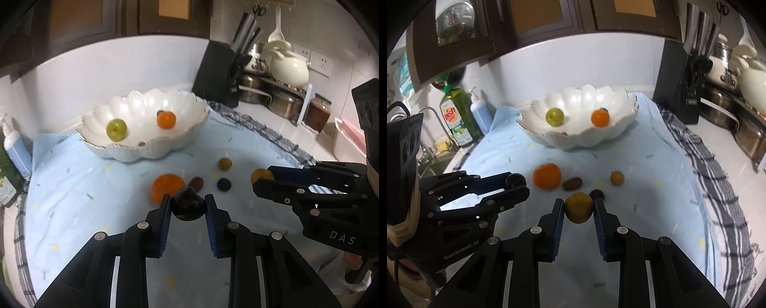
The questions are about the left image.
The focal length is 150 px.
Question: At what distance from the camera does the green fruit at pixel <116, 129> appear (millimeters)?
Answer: 270 mm

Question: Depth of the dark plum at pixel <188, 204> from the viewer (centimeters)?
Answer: 10.8 cm

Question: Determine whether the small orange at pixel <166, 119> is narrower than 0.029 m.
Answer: no

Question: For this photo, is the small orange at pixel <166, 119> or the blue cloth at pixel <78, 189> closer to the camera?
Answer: the blue cloth

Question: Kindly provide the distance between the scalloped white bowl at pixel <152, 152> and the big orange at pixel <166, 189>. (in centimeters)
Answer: 6.6 cm

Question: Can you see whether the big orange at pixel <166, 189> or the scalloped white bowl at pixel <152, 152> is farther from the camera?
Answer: the scalloped white bowl

